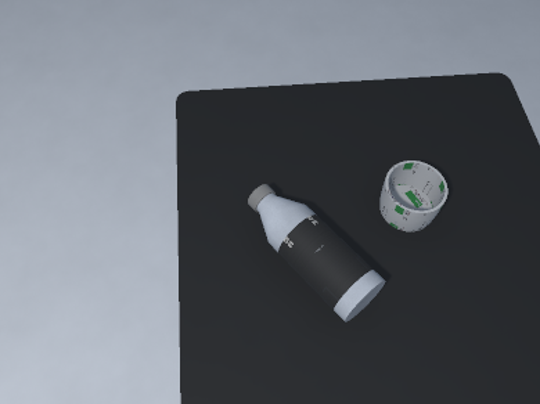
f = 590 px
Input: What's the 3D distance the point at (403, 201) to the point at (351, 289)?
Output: 6.1 inches.
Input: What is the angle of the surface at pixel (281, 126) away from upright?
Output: 90°.
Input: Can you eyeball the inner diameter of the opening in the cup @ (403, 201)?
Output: 2.4 inches.
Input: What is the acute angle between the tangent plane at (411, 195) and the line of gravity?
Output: 89°.
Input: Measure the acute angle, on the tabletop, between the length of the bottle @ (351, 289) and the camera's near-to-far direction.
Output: 46°.
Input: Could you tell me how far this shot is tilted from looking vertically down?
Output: 29°.
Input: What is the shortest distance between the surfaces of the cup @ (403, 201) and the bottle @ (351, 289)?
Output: 2.6 inches.
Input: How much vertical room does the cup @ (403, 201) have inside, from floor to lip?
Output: 1.7 inches.
